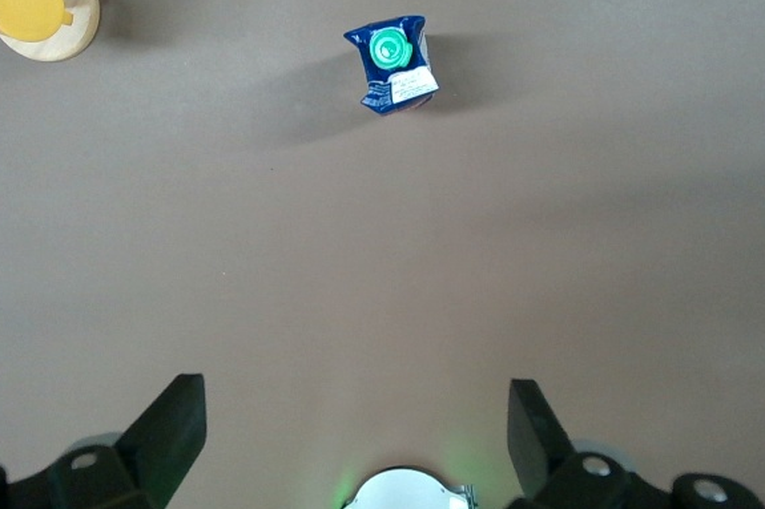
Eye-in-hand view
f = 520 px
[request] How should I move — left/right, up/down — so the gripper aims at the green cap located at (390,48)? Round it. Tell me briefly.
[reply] Approximately 1 cm right and 17 cm up.
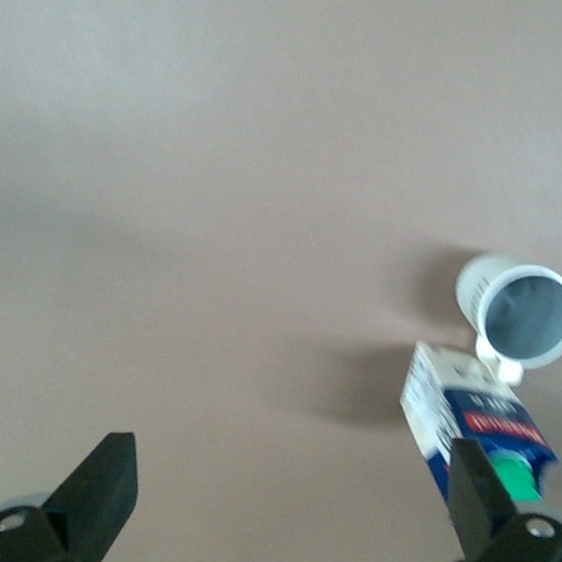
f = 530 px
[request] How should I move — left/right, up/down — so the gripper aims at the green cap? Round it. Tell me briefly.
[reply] Approximately 14 cm right and 9 cm down.
